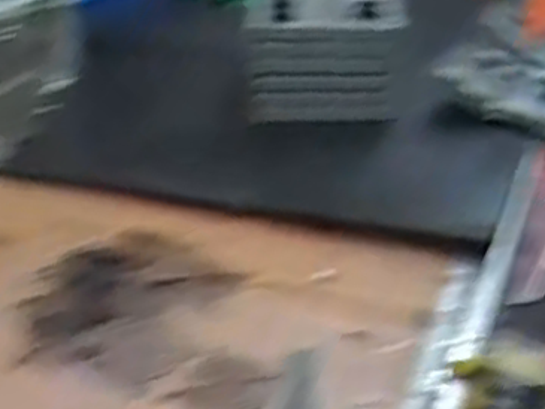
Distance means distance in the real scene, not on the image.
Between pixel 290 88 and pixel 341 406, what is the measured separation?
17.58 inches

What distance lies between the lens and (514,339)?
648mm

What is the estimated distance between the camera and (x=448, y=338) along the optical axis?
717 millimetres

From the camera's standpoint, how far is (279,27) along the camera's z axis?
97.5 cm

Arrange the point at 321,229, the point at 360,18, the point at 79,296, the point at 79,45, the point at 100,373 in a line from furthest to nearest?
the point at 79,45
the point at 360,18
the point at 321,229
the point at 79,296
the point at 100,373

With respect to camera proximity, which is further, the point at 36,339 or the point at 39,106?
the point at 39,106

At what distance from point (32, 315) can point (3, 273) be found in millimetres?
82

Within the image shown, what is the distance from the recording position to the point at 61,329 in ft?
2.44

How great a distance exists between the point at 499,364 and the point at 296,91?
0.45m

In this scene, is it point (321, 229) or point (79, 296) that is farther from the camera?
point (321, 229)

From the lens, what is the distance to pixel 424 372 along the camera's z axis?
0.68 metres

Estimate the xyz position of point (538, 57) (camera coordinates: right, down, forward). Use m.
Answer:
(0.294, -0.162, 1.093)

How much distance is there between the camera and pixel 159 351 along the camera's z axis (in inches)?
27.51

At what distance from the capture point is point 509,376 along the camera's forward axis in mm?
648

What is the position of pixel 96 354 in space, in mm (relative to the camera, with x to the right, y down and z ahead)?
(-123, 105, 693)

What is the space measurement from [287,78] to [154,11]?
179 millimetres

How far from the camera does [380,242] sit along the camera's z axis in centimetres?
83.0

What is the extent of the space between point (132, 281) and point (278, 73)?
0.32 metres

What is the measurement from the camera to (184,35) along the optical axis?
1.08 metres

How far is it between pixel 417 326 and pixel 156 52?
0.49 metres

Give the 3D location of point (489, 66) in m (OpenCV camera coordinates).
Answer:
(0.238, -0.152, 1.085)

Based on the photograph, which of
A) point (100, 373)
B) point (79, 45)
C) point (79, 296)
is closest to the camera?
point (100, 373)

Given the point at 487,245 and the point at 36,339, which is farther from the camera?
the point at 487,245
